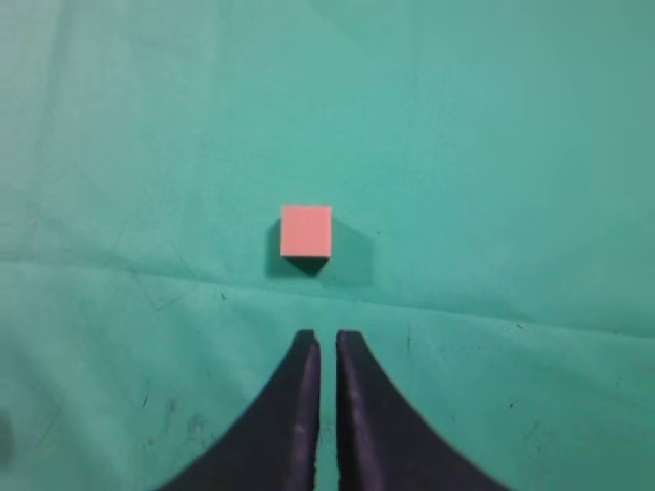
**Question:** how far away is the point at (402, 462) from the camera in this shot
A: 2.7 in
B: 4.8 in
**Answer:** A

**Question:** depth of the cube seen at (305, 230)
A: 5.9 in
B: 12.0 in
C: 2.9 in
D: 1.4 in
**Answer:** B

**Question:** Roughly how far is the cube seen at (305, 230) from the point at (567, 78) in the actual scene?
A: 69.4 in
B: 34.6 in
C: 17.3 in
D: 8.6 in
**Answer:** D

